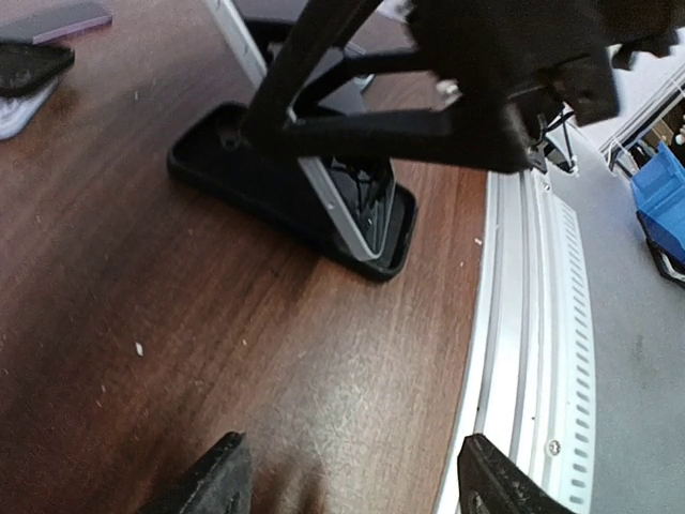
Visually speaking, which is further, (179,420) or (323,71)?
(323,71)

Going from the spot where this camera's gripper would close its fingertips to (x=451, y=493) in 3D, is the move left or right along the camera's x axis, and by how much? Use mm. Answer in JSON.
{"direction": "right", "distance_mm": 48}

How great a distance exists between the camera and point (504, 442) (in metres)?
0.18

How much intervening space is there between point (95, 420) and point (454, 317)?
19.4cm

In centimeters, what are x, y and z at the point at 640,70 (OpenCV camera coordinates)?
(51.5, -35.3, 43.2)

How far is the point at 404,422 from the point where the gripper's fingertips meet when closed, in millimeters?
78

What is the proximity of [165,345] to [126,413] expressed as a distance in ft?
0.11

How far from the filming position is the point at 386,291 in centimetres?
20.0

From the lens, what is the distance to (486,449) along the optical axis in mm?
80

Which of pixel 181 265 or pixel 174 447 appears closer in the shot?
pixel 174 447

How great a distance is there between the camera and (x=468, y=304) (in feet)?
0.72

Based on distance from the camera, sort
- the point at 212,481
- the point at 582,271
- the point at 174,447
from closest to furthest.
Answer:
the point at 212,481 → the point at 174,447 → the point at 582,271

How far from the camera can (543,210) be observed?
0.32 meters

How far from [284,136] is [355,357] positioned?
4.39 inches

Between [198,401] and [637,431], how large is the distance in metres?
0.34

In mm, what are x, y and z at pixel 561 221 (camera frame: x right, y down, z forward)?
(218, -49, 330)

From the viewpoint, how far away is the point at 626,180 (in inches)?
22.79

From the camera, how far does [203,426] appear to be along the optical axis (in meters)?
0.13

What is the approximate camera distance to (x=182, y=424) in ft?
0.41

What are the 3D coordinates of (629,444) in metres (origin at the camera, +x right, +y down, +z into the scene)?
(0.231, 0.147, 0.213)

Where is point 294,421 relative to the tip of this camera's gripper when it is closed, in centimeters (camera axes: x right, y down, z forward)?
(-2.6, 1.3, 5.2)

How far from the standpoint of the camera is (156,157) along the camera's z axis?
0.608 ft

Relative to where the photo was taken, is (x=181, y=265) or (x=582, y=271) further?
(x=582, y=271)

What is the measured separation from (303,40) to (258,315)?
123 mm

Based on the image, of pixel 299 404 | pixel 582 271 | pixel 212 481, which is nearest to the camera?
pixel 212 481

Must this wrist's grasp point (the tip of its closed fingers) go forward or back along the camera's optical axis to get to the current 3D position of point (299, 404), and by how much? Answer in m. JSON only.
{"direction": "forward", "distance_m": 0.057}

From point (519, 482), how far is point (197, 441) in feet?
0.39
